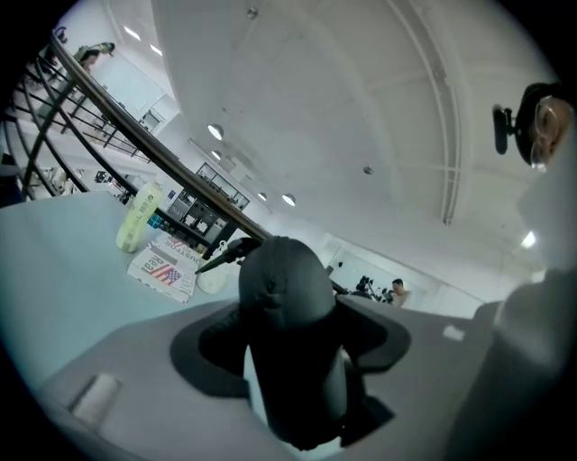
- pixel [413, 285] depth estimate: 3.44 meters
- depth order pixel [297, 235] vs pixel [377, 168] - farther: Pixel [297, 235]
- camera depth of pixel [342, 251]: 5.59 meters
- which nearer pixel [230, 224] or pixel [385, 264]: Pixel [230, 224]
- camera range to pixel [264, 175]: 6.19 meters
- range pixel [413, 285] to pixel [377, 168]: 3.94 meters
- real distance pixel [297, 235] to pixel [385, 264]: 3.46 meters
